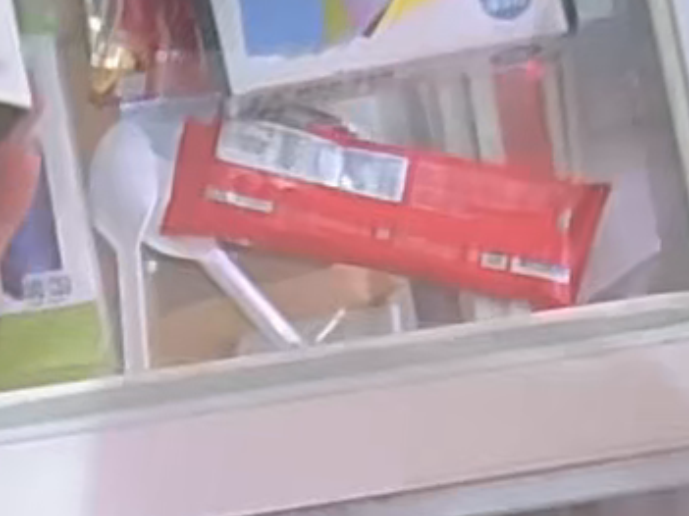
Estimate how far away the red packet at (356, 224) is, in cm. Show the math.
Opposite edges: (173, 164), (595, 247)
Actual span ~ 18.0 cm
Span in pixels = sqrt((595 - 173)**2 + (247 - 164)**2) = 430 px
Focal length ~ 1390 px
Distance from the camera = focal length * actual span / span in pixels = 1390 * 18.0 / 430 = 58.2 cm
